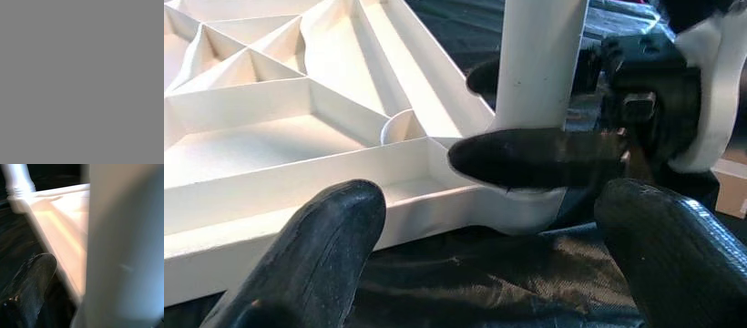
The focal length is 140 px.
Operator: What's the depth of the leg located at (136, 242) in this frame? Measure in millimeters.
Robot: 49 millimetres
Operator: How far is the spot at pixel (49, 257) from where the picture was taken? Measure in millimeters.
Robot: 92 millimetres
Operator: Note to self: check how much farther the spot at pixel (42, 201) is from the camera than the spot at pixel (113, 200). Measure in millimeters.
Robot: 232 millimetres
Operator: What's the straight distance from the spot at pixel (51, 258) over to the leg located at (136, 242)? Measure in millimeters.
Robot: 61 millimetres
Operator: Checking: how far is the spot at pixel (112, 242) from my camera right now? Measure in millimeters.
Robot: 55 millimetres
